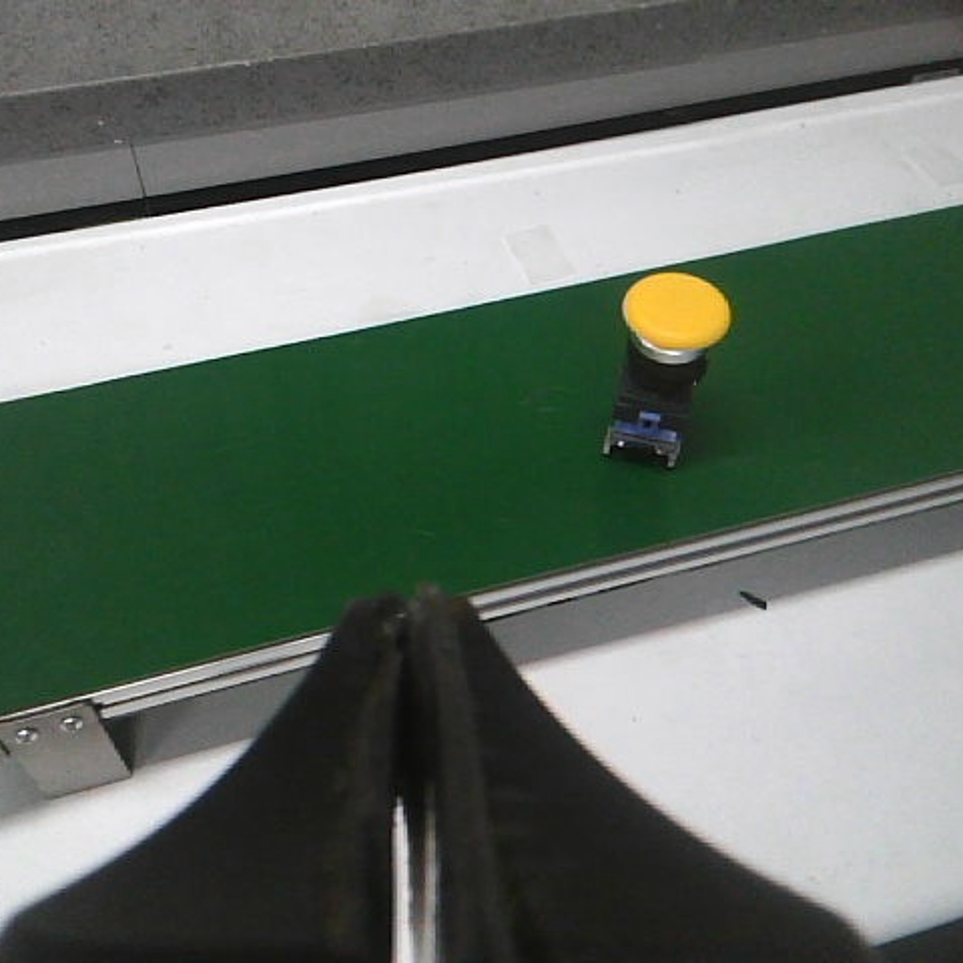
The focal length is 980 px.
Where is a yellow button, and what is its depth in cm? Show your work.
Position in the image: (673, 309)
Endpoints: (622, 311), (729, 311)
Size in pixels = 729 - 622 = 107 px
Actual size ≈ 3.6 cm
Depth = focal length · actual size / size in pixels = 980 · 3.6 / 107 = 33.0 cm
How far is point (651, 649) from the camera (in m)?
0.433
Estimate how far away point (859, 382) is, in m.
0.432
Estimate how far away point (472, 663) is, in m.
0.098
